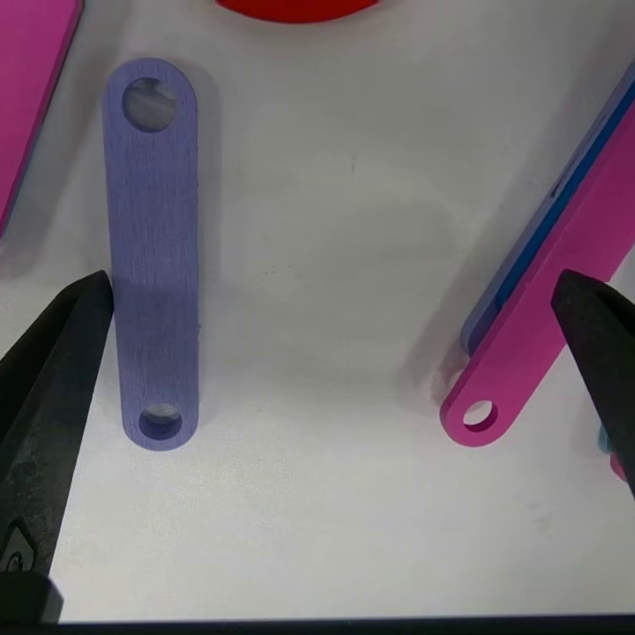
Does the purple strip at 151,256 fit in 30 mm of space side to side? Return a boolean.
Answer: true
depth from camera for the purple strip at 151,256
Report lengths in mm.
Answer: 119 mm
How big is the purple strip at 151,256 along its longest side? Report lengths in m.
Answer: 0.086 m
